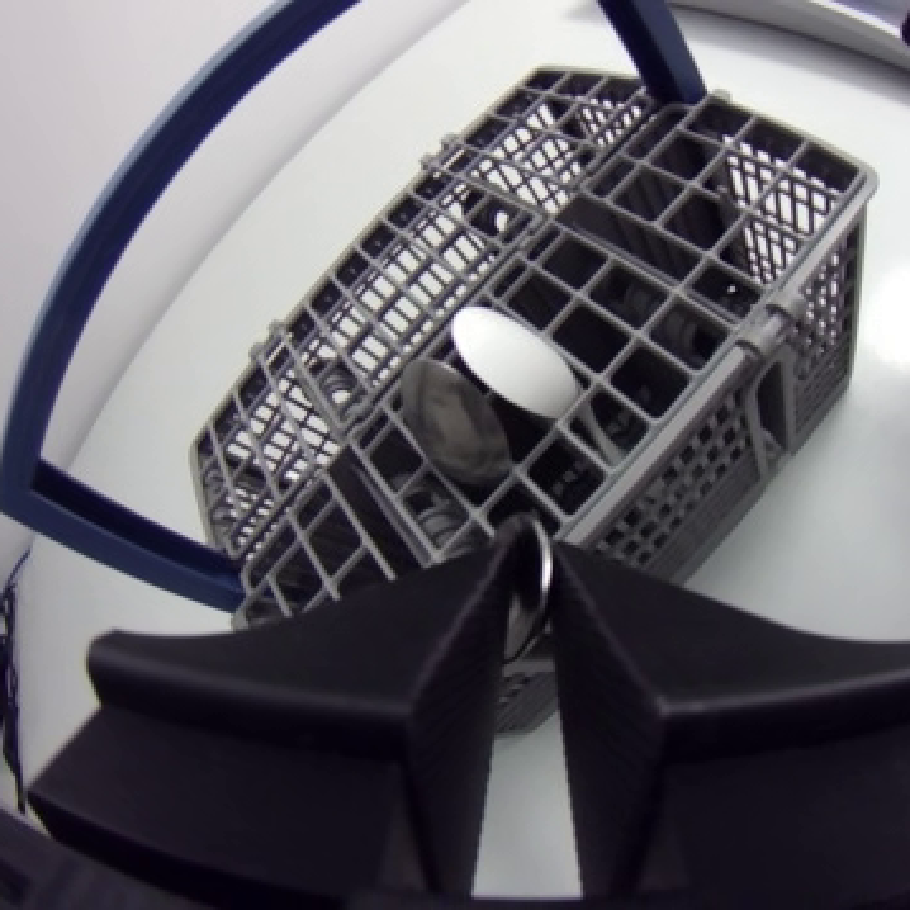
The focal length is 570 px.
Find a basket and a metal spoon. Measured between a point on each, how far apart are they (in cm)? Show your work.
Basket: pixel (647, 224), depth ≈ 14.5 cm
Metal spoon: pixel (449, 419), depth ≈ 12.6 cm
Difference in the image plane ≈ 7.1 cm
Depth difference = 14.5 − 12.6 = 1.9 cm
Distance = √(difference in the image plane² + depth difference²) = √(7.1² + 1.9²) = 7.3 cm
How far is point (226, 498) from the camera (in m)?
0.181
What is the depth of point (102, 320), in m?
0.525
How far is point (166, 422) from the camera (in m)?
0.460
